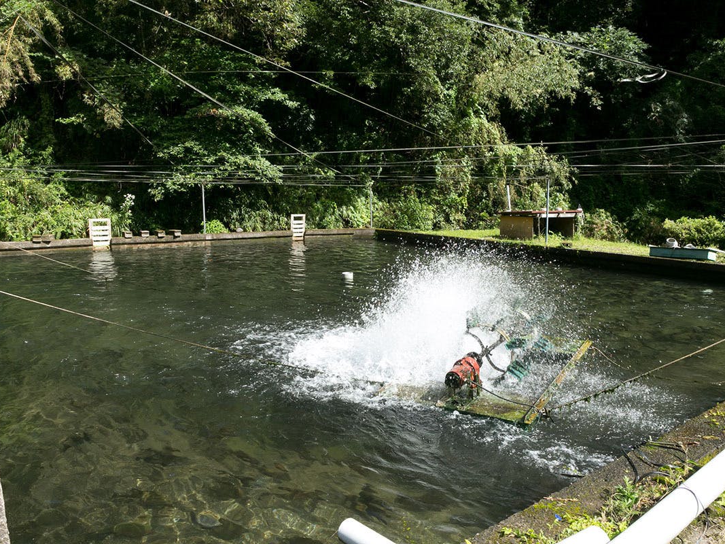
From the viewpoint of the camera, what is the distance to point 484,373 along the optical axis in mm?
6764

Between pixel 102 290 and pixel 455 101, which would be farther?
pixel 455 101

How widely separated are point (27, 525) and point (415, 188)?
25376mm

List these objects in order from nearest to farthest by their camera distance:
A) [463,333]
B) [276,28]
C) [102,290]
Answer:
[463,333]
[102,290]
[276,28]

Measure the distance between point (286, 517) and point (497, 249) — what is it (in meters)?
15.7

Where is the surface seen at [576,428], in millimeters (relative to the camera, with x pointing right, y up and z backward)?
(2175, -1591, -5152)

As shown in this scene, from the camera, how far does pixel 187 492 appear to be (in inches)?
164

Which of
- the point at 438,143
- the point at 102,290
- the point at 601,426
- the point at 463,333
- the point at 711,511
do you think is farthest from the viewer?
the point at 438,143

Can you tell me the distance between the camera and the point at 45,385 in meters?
6.41

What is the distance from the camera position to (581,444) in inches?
191

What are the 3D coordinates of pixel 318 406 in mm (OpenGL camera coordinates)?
(-497, -1516, -5804)

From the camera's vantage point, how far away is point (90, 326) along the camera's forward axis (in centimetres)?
902

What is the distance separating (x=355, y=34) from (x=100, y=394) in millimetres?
22493

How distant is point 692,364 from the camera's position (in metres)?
7.02

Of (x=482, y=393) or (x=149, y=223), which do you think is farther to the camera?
(x=149, y=223)

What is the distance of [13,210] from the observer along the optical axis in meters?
20.0

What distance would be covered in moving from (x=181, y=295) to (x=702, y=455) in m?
10.3

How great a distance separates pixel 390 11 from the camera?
2380 centimetres

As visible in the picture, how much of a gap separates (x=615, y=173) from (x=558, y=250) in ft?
50.7

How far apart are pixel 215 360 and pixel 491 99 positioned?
2508 cm

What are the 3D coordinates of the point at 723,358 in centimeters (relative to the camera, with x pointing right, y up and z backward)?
(520, -125, -726)

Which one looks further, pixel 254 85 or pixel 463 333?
pixel 254 85

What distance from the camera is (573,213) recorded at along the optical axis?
19652 millimetres
